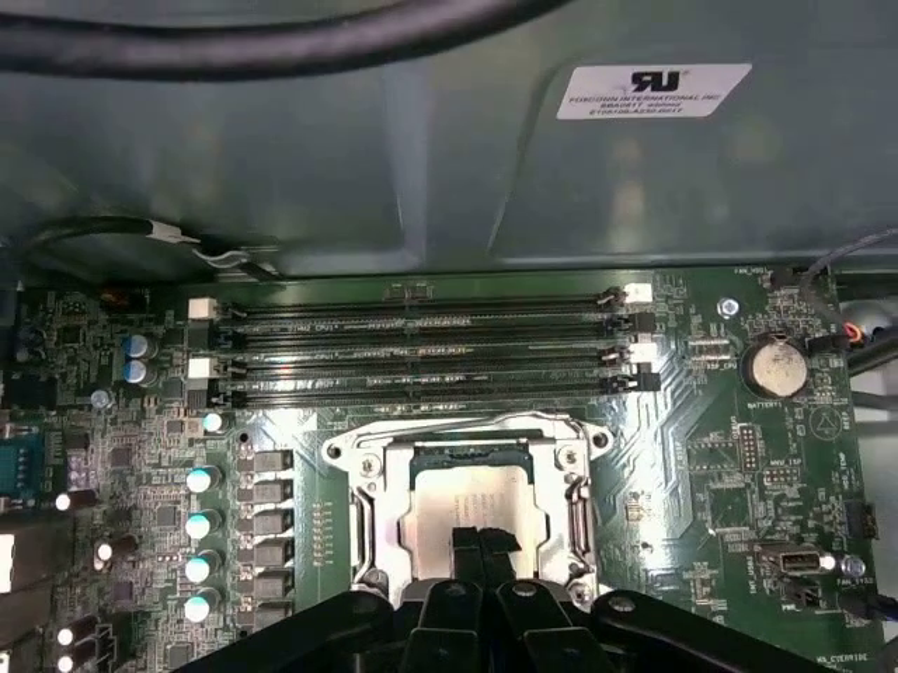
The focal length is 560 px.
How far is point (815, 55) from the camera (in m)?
0.091
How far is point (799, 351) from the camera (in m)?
0.200
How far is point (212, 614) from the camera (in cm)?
18.8
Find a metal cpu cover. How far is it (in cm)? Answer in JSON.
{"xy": [403, 525], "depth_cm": 18.7}
